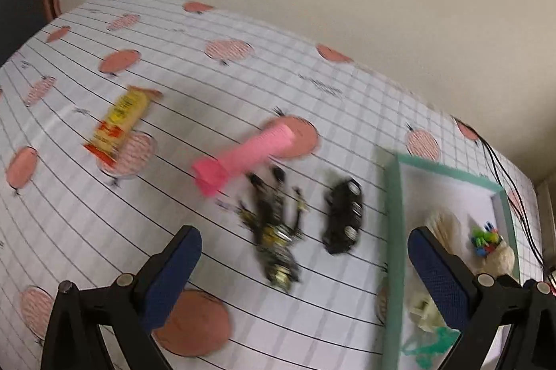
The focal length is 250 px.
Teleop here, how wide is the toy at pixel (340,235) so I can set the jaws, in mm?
32
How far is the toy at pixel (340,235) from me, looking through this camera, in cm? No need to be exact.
20
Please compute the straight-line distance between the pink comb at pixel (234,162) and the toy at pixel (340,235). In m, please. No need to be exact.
0.11
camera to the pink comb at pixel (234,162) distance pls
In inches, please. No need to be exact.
8
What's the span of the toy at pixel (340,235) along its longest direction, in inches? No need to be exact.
3
